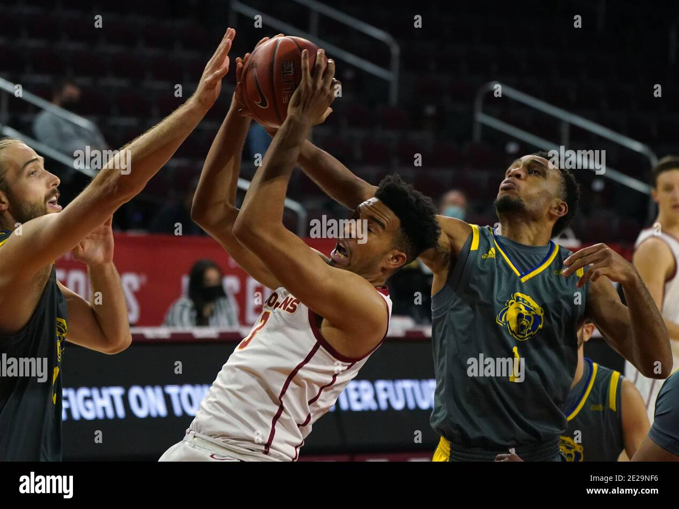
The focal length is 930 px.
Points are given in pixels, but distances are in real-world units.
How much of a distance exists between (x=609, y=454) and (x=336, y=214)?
20.4 feet

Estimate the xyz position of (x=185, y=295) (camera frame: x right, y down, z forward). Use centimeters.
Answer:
(-138, 36, 826)

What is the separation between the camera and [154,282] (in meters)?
8.20

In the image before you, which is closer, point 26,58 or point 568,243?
point 568,243

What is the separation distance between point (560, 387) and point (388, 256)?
37.8 inches

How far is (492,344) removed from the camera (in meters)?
3.77

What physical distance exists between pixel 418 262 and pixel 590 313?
4.89 metres

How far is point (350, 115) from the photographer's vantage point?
1283 cm

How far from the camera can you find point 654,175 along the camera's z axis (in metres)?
6.08

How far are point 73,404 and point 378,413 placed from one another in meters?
2.06

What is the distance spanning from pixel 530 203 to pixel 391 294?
16.0 feet

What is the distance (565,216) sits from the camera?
4138 mm

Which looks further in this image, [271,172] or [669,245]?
[669,245]

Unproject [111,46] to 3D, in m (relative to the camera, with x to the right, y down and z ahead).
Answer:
(-3.06, -2.80, 12.42)

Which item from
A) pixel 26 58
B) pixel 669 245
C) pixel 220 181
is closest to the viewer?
pixel 220 181

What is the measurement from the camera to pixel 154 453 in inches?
230

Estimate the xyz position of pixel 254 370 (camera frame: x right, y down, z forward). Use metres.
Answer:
(-0.30, 0.40, 3.24)

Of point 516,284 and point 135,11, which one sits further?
point 135,11

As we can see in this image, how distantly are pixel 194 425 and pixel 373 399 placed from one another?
10.6 feet

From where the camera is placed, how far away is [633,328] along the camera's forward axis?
11.8ft

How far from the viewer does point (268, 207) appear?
10.3 ft

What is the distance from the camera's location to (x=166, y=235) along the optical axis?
820cm

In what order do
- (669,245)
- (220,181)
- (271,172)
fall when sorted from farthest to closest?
(669,245) > (220,181) > (271,172)
